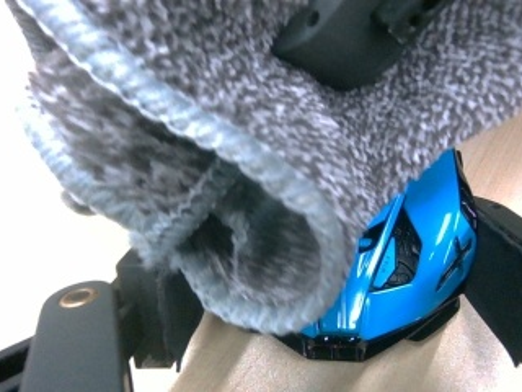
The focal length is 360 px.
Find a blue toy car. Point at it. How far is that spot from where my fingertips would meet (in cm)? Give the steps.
Where the fingertips would meet: at (330, 219), depth ≈ 11.4 cm
Blue toy car: at (397, 301), depth ≈ 8.4 cm
Forward = object depth − fingertip depth = 8.4 − 11.4 = -3.0 cm
Right of the fingertips ≈ 1.3 cm
Down from the fingertips ≈ 1.8 cm
Straight-line distance = √(forward² + right² + down²) = √((-3.0)² + 1.3² + 1.8²) = 3.7 cm
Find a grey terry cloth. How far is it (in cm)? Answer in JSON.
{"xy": [234, 198], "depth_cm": 5.6}
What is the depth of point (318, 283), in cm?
4.9
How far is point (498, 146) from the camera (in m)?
0.134
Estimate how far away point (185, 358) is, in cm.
9.4
